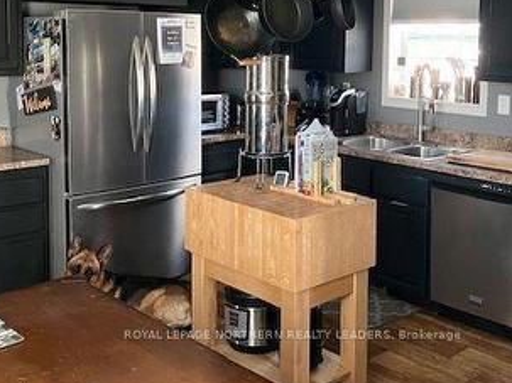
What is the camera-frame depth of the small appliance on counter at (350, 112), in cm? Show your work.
Opposite edges: (348, 86), (348, 136)
Real size parallel to the image plane ~ 34.6 cm
Size in pixels = 136 - 86 = 50 px
Focal length ~ 680 px
Distance from the camera = focal length * real size / size in pixels = 680 * 34.6 / 50 = 470.6 cm
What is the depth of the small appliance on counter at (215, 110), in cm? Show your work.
Opposite edges: (215, 93), (215, 131)
Real size parallel to the image plane ~ 25.9 cm
Size in pixels = 131 - 93 = 38 px
Distance from the camera = focal length * real size / size in pixels = 680 * 25.9 / 38 = 463.5 cm
